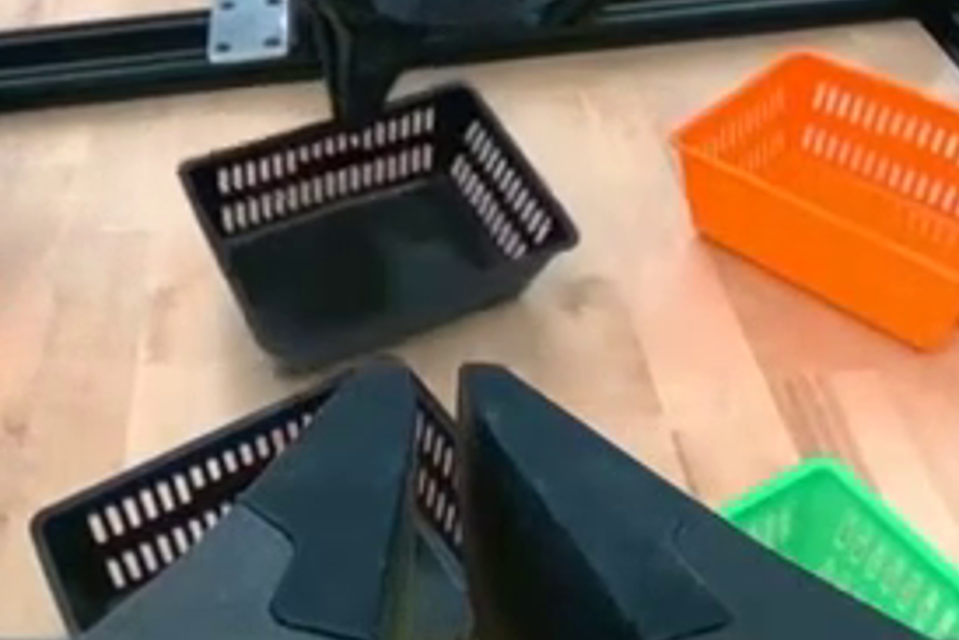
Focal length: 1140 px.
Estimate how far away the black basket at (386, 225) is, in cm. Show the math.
Physical size: about 16.0 cm
Opposite edges: (226, 274), (535, 172)
Size in the image = sqrt((535 - 226)^2 + (274 - 172)^2) = 325 px
Depth = focal length * physical size / size in the image = 1140 * 16.0 / 325 = 56.1 cm
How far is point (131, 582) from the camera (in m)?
0.443
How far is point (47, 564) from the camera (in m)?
0.402
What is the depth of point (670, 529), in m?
0.070
